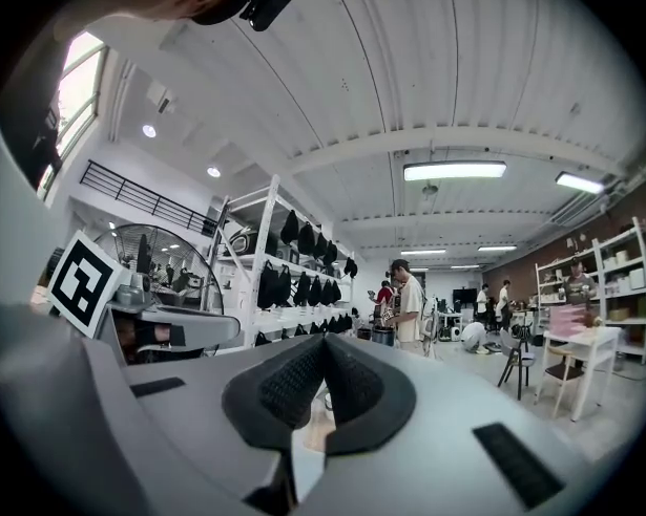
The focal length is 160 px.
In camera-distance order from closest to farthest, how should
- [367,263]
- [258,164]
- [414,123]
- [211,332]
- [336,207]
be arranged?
1. [211,332]
2. [414,123]
3. [258,164]
4. [336,207]
5. [367,263]

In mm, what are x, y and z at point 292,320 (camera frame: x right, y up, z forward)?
(-230, -472, 1142)

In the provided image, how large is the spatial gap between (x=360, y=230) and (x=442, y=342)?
3.981 meters

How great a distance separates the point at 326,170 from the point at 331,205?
35.94 inches

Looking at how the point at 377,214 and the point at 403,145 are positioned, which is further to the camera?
the point at 377,214

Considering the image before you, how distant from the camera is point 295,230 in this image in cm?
111.1

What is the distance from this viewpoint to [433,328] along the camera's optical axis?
1312 millimetres

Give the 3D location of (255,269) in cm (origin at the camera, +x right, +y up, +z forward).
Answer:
(-38.2, -6.3, 86.3)

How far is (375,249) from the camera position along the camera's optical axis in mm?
4814

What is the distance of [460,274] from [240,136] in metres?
6.693

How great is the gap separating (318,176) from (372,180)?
813 millimetres

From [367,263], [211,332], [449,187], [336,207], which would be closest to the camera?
[211,332]

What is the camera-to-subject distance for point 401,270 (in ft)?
5.535

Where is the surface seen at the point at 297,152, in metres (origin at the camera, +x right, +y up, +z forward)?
(-0.326, 1.349, 1.790)

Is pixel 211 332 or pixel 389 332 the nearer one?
pixel 211 332

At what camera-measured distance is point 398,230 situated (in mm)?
3655

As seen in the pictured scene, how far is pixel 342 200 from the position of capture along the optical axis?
2.796 meters

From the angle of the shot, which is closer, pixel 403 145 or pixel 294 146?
pixel 403 145

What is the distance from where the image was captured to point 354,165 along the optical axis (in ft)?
6.352

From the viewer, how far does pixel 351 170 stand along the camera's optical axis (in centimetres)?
204.1

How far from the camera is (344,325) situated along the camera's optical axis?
199.6cm

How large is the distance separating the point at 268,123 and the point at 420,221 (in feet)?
10.253

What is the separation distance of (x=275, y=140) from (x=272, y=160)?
280 mm
